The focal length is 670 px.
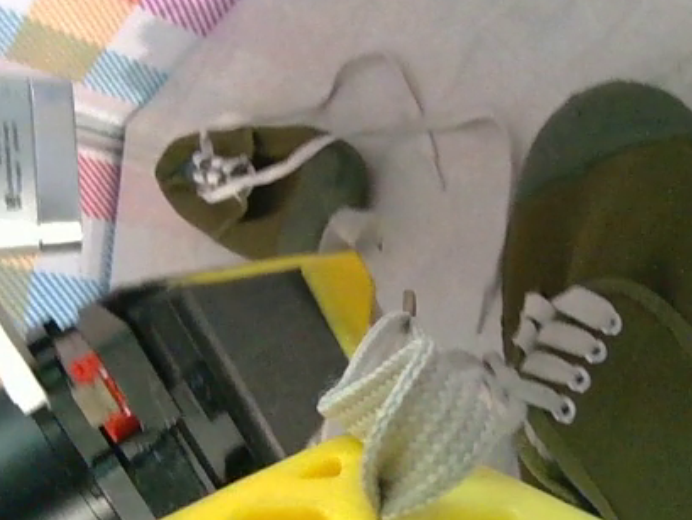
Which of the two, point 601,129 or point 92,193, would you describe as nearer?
point 601,129

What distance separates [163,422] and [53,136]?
7.3 centimetres

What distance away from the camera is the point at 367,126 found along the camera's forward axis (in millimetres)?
458

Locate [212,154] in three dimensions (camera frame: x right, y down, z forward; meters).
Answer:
(-0.101, -0.080, 0.506)

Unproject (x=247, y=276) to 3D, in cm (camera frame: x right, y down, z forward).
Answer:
(-2.6, 0.4, 18.0)

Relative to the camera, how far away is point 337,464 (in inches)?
3.29

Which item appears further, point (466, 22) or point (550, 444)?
point (466, 22)

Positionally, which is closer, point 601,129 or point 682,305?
point 682,305

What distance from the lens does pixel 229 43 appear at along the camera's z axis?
681mm

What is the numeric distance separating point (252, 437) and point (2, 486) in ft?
0.190

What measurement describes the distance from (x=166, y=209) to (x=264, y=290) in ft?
1.855

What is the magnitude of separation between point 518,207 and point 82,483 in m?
0.209

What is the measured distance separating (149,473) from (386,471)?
8.8cm

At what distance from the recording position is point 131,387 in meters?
0.150

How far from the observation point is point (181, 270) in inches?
25.75

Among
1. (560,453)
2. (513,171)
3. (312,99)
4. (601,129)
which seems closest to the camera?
(560,453)

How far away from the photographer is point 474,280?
0.356 m

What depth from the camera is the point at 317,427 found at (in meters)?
0.181

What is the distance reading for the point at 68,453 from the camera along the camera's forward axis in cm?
16.0

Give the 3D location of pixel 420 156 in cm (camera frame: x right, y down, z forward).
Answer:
(4.6, -6.4, 40.9)

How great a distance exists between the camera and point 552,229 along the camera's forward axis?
27.8 centimetres

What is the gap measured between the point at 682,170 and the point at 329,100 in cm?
31.4

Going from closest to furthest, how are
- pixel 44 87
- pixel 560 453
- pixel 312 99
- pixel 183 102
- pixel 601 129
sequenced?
pixel 44 87, pixel 560 453, pixel 601 129, pixel 312 99, pixel 183 102
